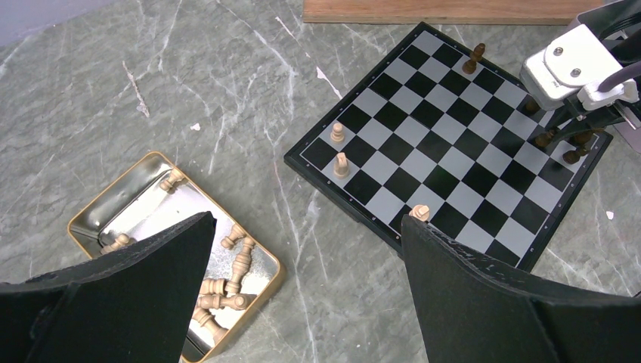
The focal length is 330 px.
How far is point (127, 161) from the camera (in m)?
0.394
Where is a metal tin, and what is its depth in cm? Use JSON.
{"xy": [134, 209], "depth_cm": 36.7}
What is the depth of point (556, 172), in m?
0.372
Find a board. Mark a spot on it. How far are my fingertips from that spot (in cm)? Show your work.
Where the fingertips would meet: pixel (306, 222), depth ≈ 14.9 cm
Board: pixel (441, 151), depth ≈ 38.1 cm
Forward = object depth − fingertip depth = 38.1 − 14.9 = 23.2 cm
Right of the fingertips ≈ 14.9 cm
Down from the fingertips ≈ -5.5 cm
Distance = √(forward² + right² + down²) = √(23.2² + 14.9² + (-5.5)²) = 28.1 cm
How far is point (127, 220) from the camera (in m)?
0.363
